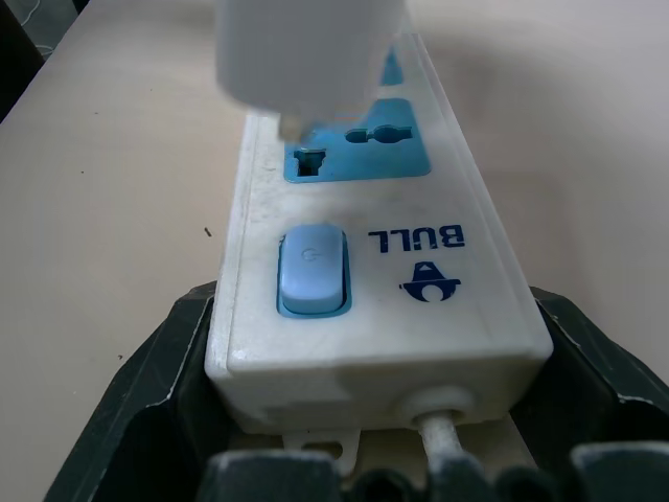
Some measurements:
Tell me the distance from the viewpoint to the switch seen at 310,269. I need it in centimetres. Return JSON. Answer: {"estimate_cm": 6.8}
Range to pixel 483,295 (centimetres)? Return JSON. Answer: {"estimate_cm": 6.7}
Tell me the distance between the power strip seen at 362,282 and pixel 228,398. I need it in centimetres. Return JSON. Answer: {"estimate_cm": 2.9}
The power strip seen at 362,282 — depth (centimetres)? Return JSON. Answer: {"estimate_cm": 7.0}
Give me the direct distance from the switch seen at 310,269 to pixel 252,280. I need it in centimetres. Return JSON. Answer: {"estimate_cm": 1.1}
